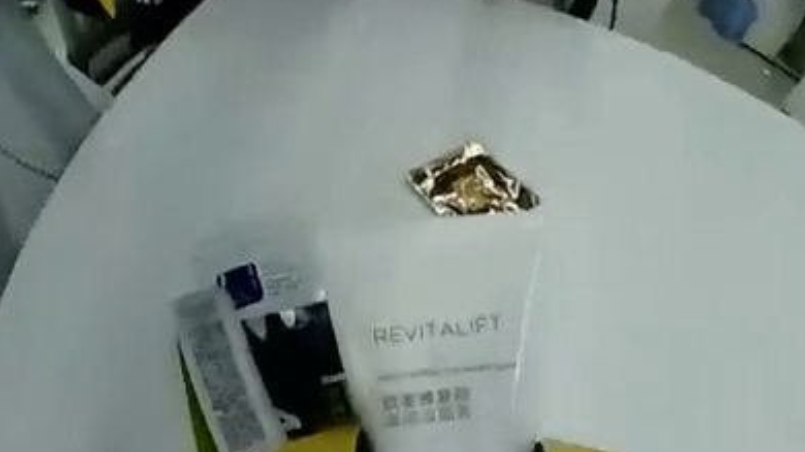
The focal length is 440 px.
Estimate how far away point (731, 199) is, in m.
0.34
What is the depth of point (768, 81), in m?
2.36
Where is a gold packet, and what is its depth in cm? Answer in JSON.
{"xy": [471, 180], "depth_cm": 27.1}
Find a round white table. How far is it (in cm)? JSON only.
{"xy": [729, 294], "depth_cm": 27.6}
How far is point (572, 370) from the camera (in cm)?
22.2
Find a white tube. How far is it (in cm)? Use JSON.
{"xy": [432, 353], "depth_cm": 10.6}
